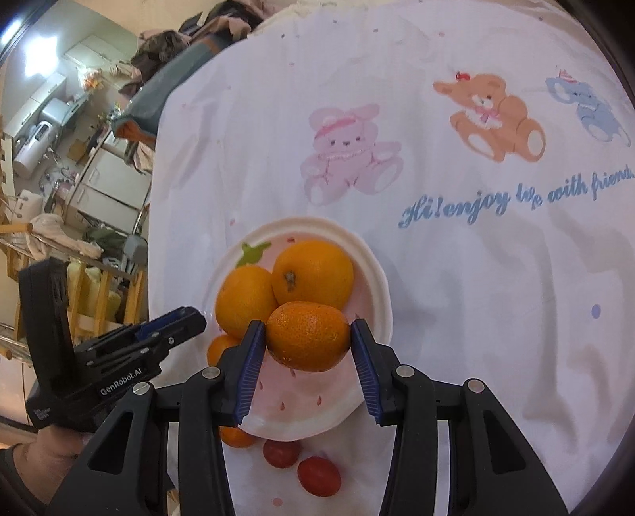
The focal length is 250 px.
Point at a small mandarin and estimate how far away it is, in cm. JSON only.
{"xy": [308, 335], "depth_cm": 10.0}
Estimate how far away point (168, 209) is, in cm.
33.5
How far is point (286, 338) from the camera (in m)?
0.102
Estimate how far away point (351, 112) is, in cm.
24.8
